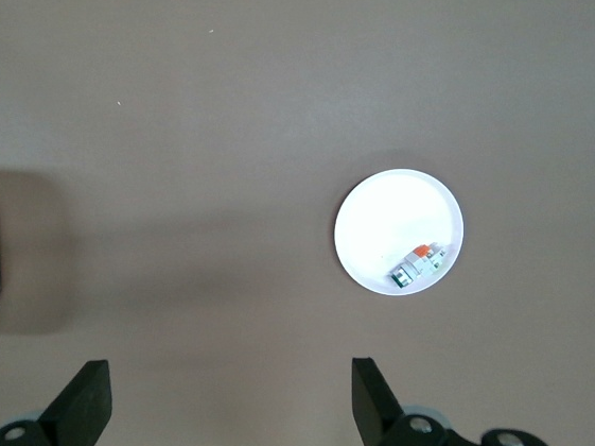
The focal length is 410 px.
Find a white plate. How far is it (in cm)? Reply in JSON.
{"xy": [400, 209], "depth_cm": 60.0}
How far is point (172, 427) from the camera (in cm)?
66.4
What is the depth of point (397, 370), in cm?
63.9
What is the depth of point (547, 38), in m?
0.563
